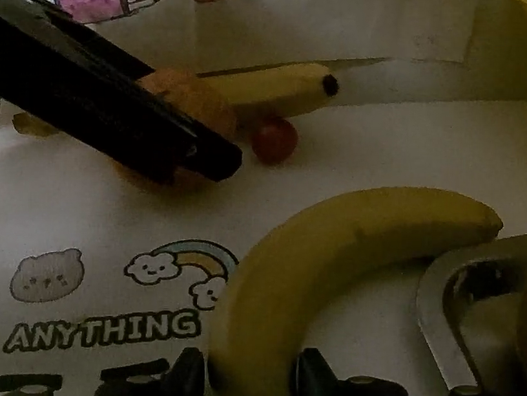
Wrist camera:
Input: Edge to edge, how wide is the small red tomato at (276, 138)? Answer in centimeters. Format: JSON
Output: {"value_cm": 2.7}
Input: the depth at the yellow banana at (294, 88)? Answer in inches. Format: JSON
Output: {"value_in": 9.4}
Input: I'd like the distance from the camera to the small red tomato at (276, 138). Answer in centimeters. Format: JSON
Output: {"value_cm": 26.3}
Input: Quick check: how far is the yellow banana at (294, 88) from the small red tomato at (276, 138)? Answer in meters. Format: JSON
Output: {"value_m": 0.032}
